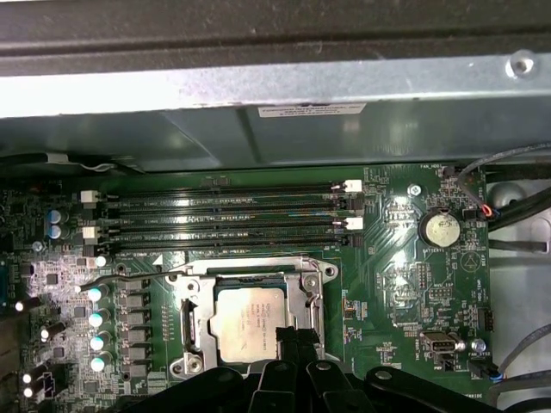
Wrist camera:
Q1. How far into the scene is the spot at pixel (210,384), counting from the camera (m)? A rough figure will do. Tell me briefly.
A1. The depth is 0.10 m.

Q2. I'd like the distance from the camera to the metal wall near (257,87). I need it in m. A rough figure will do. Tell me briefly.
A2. It's about 0.06 m away.

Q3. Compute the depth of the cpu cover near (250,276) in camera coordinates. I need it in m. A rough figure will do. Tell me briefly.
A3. The cpu cover near (250,276) sits about 0.20 m away.

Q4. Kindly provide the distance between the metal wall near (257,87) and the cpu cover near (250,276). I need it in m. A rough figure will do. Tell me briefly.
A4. roughly 0.16 m

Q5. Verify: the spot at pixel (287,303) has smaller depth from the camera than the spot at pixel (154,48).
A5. No.

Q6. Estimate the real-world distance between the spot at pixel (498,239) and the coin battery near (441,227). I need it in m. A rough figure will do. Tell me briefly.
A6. Looks like 0.05 m.

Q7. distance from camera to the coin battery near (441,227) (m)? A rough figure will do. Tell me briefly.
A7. It's roughly 0.20 m from the lens.

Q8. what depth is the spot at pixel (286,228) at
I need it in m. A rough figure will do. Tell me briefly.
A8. The depth is 0.20 m.

